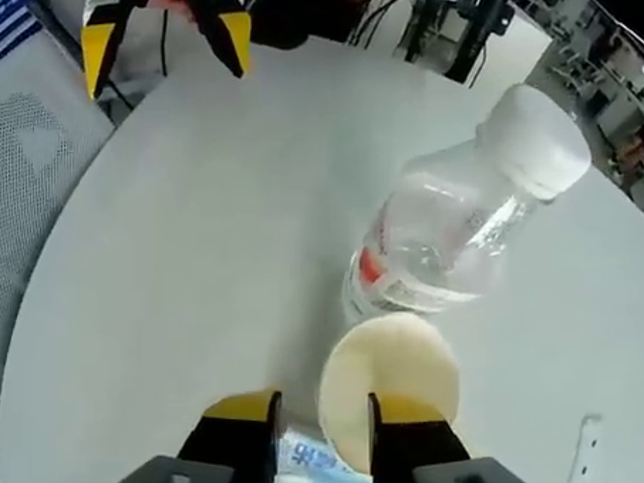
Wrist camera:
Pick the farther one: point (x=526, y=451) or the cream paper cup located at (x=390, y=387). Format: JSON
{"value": "point (x=526, y=451)"}
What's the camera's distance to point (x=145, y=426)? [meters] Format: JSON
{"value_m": 0.150}
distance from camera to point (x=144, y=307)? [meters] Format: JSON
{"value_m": 0.188}
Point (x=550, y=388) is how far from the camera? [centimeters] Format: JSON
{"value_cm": 19.9}
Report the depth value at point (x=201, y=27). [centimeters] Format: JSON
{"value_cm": 15.4}
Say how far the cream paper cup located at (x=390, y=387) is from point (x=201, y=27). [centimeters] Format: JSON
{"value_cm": 24.0}
